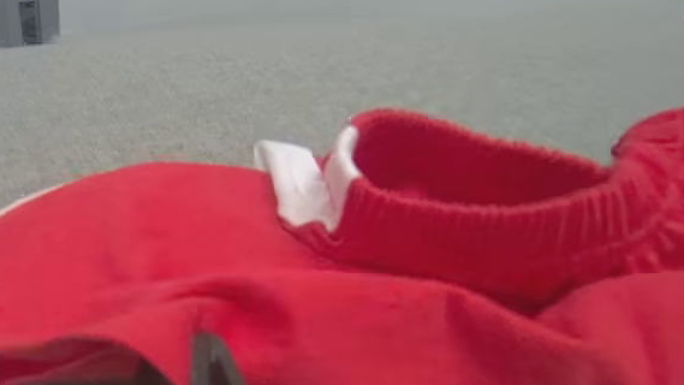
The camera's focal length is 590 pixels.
Question: How far away does the spot at pixel (376, 166) sit from the point where this was shot?
Answer: 175 millimetres

Question: How much more distant than the spot at pixel (638, 332) is the spot at pixel (155, 231)?
Answer: 28 millimetres

Question: From the camera, how far is the spot at pixel (578, 188)?
Answer: 179 millimetres

Question: Could you estimate how much farther the spot at pixel (269, 227) is from the camera than the spot at pixel (225, 301)?
Answer: 53 millimetres

Question: If I'm looking through this camera, how far away is the spot at pixel (27, 348)?
Answer: 114 millimetres

Question: The spot at pixel (578, 188) and the spot at pixel (269, 227): distance?
Answer: 83 millimetres

